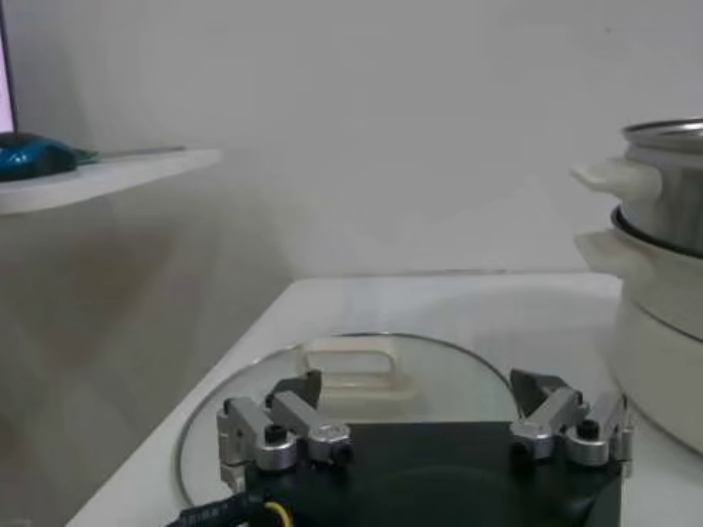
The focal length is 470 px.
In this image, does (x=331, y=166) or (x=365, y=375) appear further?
(x=331, y=166)

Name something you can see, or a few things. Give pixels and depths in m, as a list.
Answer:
- cover [360, 360]: 0.405 m

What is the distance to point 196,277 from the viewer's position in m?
0.80

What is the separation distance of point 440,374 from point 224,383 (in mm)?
211

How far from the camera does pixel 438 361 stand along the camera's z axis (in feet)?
1.52

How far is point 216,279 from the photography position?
2.592ft

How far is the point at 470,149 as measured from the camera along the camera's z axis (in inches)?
25.47

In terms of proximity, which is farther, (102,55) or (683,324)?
(102,55)

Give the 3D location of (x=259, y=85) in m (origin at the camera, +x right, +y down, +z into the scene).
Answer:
(-0.128, -0.252, 0.680)

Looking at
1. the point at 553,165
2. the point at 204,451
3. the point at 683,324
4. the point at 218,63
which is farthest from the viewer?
the point at 218,63

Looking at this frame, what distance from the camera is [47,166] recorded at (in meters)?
0.44

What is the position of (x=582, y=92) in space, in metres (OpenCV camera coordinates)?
(0.304, -0.225, 0.595)

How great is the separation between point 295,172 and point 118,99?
0.938ft

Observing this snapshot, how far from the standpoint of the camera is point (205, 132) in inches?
28.26

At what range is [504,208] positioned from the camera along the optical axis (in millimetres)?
662

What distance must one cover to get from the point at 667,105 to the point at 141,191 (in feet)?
2.53

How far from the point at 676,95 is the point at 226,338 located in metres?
0.76

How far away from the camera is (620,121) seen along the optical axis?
595mm
